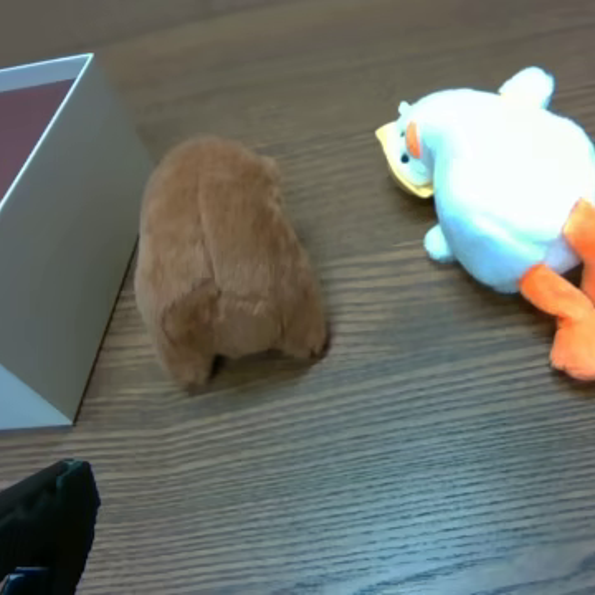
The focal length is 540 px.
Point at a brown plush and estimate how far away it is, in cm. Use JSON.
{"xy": [227, 291], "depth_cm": 21.3}
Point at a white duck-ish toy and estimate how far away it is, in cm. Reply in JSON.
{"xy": [485, 151], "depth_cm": 23.3}
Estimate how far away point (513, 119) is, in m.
0.24
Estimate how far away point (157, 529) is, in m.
0.22
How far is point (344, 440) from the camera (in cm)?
22.8
